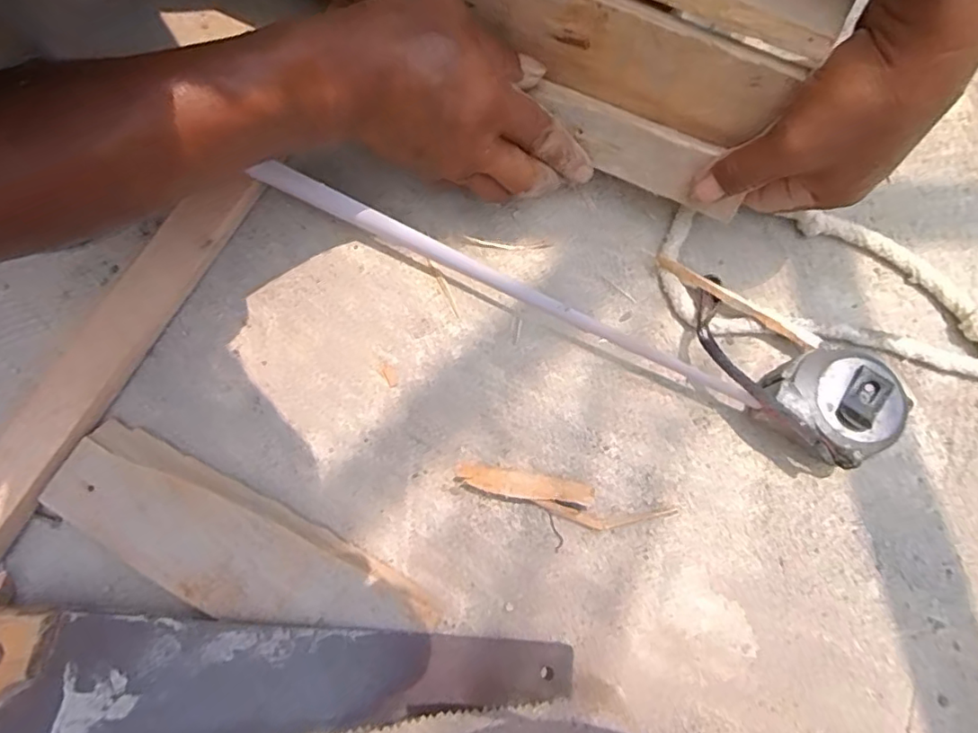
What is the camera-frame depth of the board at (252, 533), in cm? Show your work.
Edge pixels: (78, 443), (428, 630)
Actual size parallel to the image plane ≈ 21.6 cm
Size in the image = √((428 − 78)² + (630 − 443)²) = 397 px
Focal length ≈ 570 px
Distance = focal length × actual size ÷ size in the image = 570 × 21.6 ÷ 397 = 31.0 cm
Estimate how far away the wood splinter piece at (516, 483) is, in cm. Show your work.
Edge pixels: (455, 474), (594, 496)
Actual size parallel to the image plane ≈ 7.8 cm
Size in the image = √((594 − 455)² + (496 − 474)²) = 141 px
Distance = focal length × actual size ÷ size in the image = 570 × 7.8 ÷ 141 = 31.5 cm
